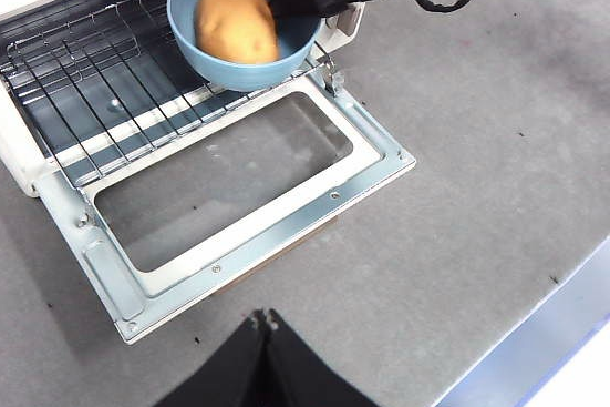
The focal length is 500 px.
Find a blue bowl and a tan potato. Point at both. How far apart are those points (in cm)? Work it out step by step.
Blue bowl: at (213, 71), depth ≈ 38.8 cm
Tan potato: at (235, 24), depth ≈ 37.6 cm
Difference across the image ≈ 3.6 cm
Depth difference = 38.8 − 37.6 = 1.2 cm
Straight-line distance = √(difference across the image² + depth difference²) = √(3.6² + 1.2²) = 3.8 cm
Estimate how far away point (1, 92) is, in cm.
33.2
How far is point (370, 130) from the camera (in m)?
0.47
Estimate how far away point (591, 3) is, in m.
0.63
